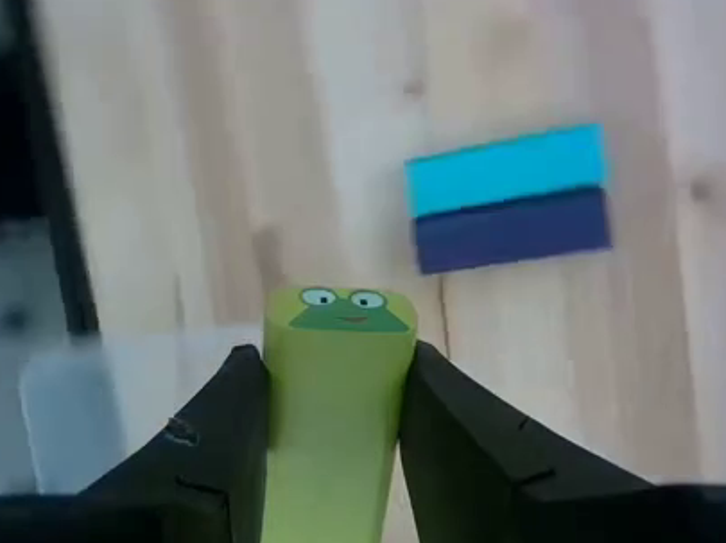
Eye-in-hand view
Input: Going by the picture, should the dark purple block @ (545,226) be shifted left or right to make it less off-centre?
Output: left
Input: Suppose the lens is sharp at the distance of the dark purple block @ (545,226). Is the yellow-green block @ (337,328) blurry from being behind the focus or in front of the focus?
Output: in front of the focus
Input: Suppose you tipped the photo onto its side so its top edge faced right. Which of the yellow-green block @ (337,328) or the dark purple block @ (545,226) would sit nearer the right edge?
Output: the dark purple block
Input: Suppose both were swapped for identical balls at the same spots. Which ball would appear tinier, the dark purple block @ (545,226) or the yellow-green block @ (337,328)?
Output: the dark purple block
